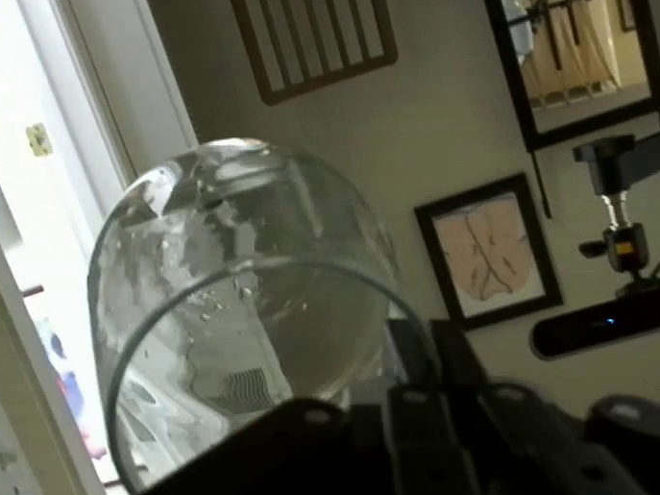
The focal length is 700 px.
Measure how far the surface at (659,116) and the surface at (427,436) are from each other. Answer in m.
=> About 1.925 m.
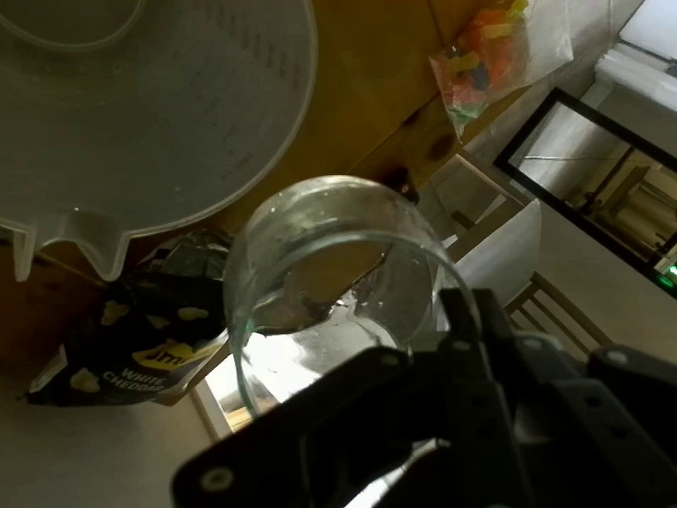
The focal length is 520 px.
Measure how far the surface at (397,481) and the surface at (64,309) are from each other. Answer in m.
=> About 0.361 m.
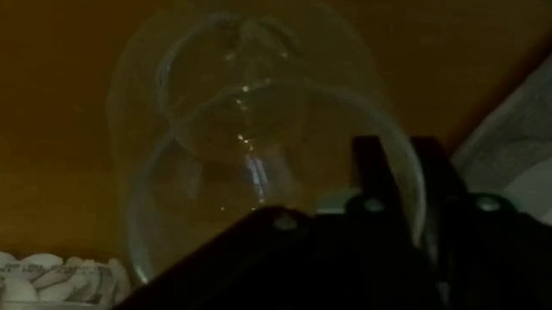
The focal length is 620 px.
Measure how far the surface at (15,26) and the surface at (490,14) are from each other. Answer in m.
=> About 0.184 m.
